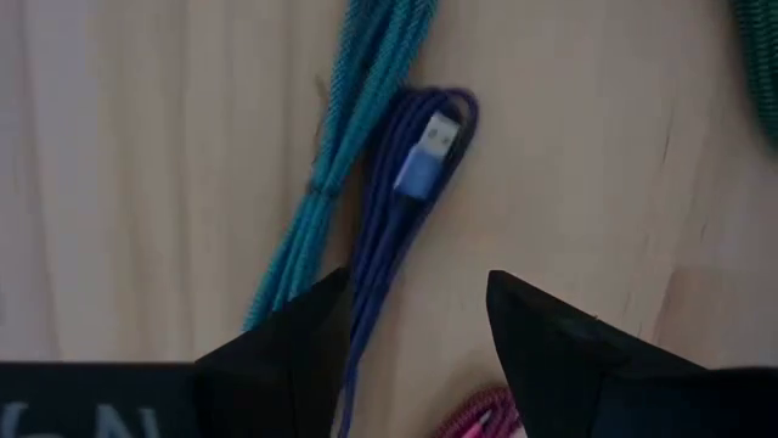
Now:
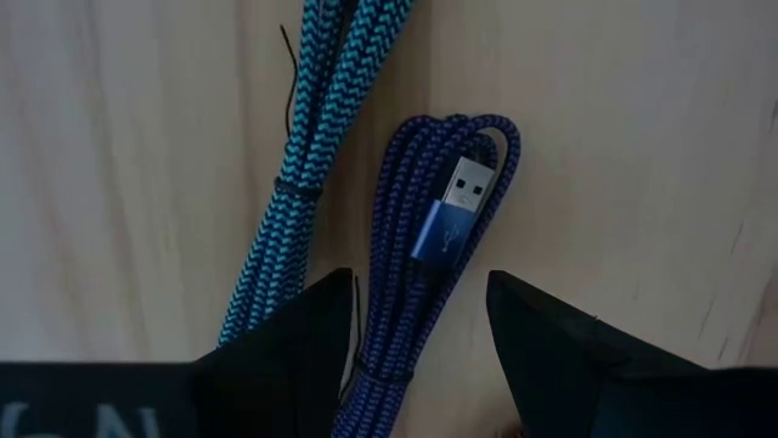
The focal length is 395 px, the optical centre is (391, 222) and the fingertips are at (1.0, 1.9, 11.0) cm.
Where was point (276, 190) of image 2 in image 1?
[307, 188]
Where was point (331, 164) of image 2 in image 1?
[352, 165]
